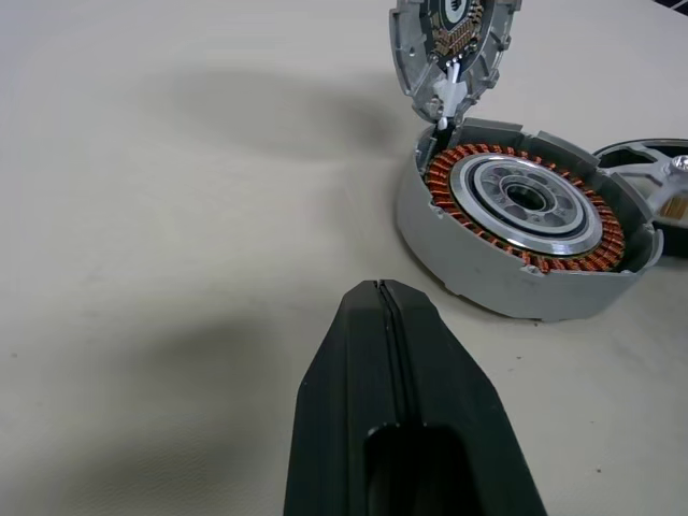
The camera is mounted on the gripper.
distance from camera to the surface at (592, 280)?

The z-distance from the camera to the surface at (592, 280) is 133 mm.

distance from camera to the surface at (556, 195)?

The z-distance from the camera to the surface at (556, 195) is 163 mm.

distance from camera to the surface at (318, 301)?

The z-distance from the camera to the surface at (318, 301) is 137 mm.

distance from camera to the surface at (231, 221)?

The z-distance from the camera to the surface at (231, 221) is 154 mm.

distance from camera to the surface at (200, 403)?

The z-distance from the camera to the surface at (200, 403) is 107 mm.

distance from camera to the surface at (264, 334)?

The z-distance from the camera to the surface at (264, 334) is 124 mm.

